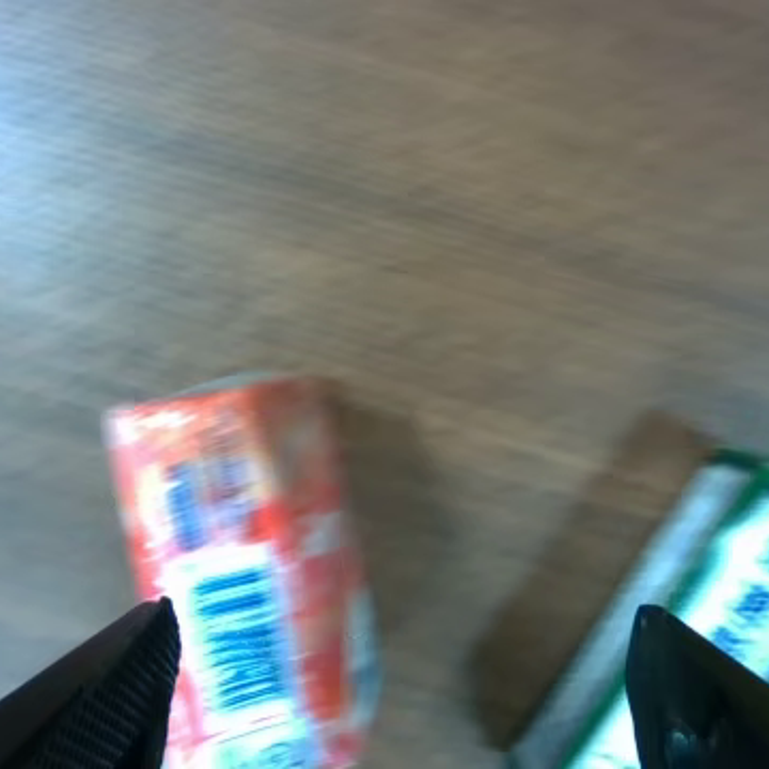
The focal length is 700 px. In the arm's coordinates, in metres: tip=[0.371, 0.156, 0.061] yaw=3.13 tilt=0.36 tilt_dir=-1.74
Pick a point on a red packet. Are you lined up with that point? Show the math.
Red packet: at (240, 535)
Going straight down, the gripper lands at: (384, 505)
Error right in the picture ≈ -0.025 m
Error up in the picture ≈ 0.009 m, ignoring height (the point only appears below the landing spot because of the viewpoint)
Picture right, in the arm's axes = (cos(yaw), sin(yaw)) = (cos(3.13), sin(3.13)) = (-1.000, 0.012)
Picture up, in the arm's axes = (-sin(yaw), cos(yaw)) = (-0.012, -1.000)
Move = error right × picture right + error up × picture up = -0.025 × (-1.000, 0.012) + 0.009 × (-0.012, -1.000) = (0.025, -0.009) m
Target = tip + move = (0.371, 0.156) + (0.025, -0.009) = (0.396, 0.147) m
Length of the move = √(0.025² + (-0.009)²) = 0.027 m
Lined up (within 0.02 m)? 0.027 ≥ 0.02, so no
